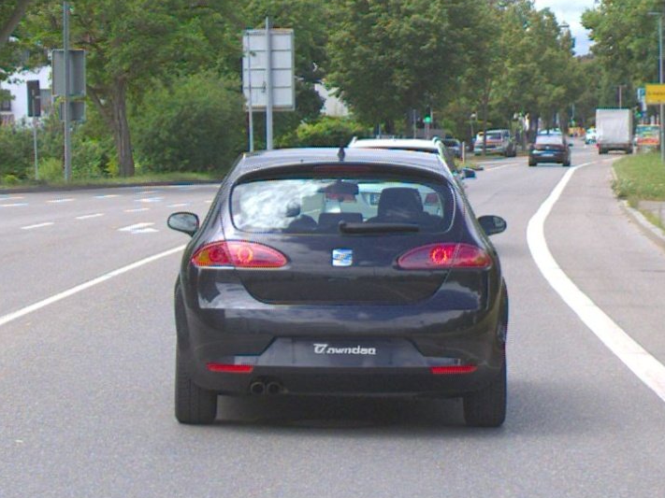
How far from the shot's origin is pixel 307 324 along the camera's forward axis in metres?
15.6

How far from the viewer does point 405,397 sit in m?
15.8

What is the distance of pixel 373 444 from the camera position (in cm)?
1536

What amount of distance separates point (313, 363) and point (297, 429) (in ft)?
1.95

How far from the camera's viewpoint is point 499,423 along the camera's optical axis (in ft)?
53.6

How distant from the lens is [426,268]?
1560 centimetres

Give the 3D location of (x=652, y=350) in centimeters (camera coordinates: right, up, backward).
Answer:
(216, -68, -2170)

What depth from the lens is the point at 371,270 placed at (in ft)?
51.0

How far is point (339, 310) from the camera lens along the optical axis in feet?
51.1

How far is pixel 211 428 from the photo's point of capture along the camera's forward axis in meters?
16.0

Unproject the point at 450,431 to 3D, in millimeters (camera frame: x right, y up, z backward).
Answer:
(590, -907, -16097)

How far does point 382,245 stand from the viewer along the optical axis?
51.0ft

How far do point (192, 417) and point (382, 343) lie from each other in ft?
4.98

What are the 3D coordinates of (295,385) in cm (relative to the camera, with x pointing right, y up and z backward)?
(-18, -66, -1567)
